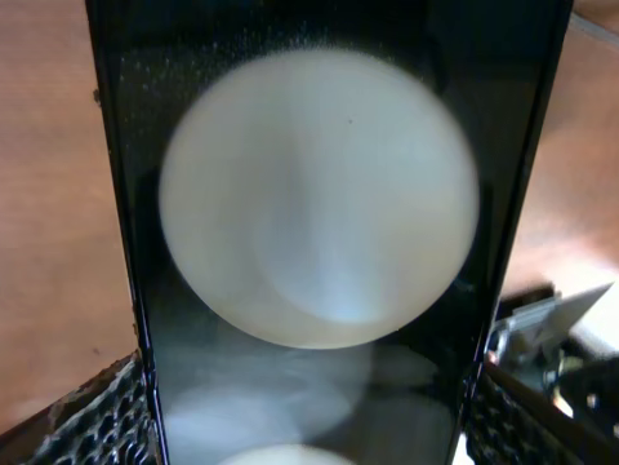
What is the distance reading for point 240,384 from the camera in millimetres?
97

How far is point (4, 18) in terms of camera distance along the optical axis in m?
0.155

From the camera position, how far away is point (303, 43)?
69mm

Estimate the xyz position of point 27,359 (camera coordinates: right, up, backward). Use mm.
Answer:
(-187, -84, -279)

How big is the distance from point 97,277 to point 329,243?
0.715 feet

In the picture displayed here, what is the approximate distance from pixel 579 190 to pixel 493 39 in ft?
1.406

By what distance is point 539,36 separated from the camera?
0.067 m

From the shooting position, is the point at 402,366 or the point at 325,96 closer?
the point at 325,96

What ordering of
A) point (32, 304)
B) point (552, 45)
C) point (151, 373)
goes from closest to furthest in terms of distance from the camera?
1. point (552, 45)
2. point (151, 373)
3. point (32, 304)

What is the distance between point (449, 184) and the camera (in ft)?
0.255

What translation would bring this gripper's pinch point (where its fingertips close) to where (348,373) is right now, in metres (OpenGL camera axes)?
(0.008, 0.001, -0.001)

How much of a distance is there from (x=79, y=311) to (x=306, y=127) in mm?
252

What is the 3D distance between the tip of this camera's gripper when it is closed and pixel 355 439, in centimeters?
2.4

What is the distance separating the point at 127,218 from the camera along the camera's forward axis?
0.081 metres

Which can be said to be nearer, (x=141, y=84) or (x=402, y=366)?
(x=141, y=84)

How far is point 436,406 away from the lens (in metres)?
0.099

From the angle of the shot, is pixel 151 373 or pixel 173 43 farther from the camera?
pixel 151 373

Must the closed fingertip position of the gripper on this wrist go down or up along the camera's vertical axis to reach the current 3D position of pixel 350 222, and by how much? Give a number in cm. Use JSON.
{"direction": "up", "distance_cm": 3.6}

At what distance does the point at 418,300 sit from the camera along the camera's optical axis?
87 millimetres

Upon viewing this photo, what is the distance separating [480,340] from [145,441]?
76 millimetres

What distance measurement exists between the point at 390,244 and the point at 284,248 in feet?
0.068

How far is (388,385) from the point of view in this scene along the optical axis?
97 millimetres

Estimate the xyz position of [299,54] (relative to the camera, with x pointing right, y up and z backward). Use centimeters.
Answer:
(-0.2, 3.0, -7.0)

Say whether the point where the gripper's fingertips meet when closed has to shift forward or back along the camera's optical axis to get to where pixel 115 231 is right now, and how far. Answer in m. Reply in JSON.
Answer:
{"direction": "forward", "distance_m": 0.142}

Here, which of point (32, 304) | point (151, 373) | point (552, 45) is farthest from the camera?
point (32, 304)

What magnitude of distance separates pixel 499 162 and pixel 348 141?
0.028 metres

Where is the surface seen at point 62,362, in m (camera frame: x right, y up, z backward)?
(-0.173, -0.091, -0.294)
